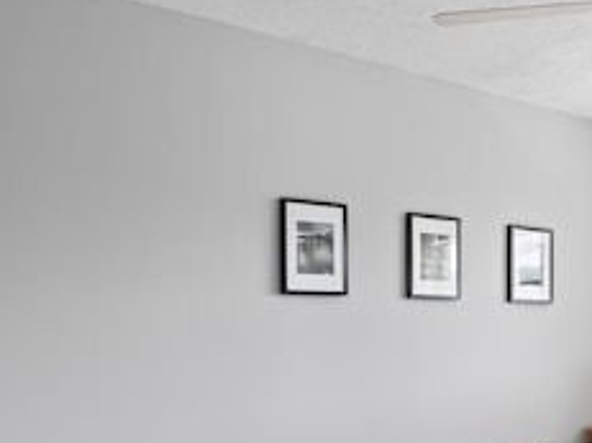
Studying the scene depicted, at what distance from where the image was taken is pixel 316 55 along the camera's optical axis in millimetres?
3801

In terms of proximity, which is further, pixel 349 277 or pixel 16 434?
pixel 349 277

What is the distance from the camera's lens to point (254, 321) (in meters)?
3.51

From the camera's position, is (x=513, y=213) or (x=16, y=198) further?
(x=513, y=213)

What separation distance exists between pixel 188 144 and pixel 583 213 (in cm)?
244

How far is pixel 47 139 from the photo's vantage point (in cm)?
320

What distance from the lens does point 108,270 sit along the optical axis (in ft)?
10.6

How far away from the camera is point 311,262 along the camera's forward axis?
12.0 ft

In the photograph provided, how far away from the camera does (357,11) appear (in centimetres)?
335

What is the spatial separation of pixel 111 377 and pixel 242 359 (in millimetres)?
546

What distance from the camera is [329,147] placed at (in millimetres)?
3774

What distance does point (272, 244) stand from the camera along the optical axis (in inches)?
141

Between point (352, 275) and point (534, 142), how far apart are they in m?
1.47

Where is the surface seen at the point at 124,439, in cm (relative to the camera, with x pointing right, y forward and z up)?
(-65, 318, -86)

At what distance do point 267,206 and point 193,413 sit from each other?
944 millimetres

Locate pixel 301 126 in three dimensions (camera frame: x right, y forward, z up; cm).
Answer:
(4, 372, 42)

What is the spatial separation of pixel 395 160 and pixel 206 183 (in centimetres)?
99

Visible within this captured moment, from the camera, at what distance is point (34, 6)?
3.25 m

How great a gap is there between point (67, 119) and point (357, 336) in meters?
1.54

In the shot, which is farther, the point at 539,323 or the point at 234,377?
the point at 539,323

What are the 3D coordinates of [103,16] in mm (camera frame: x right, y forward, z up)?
(-711, 3360, 773)
